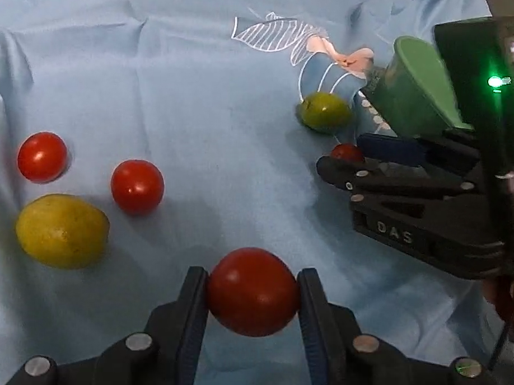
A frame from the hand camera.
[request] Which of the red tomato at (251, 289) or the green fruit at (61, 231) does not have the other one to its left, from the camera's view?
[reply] The green fruit.
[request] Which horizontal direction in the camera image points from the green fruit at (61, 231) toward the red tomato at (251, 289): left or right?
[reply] Right.
